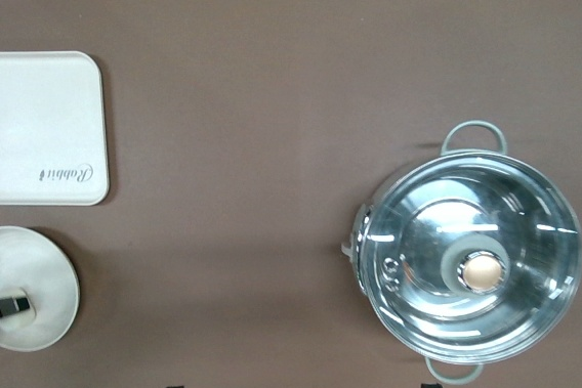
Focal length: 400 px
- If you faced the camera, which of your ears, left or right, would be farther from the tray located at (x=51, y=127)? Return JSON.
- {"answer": "left"}
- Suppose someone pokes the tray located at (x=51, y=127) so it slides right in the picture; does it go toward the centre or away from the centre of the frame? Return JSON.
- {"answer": "toward the centre"}
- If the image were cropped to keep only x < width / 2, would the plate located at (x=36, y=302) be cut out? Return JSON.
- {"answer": "no"}
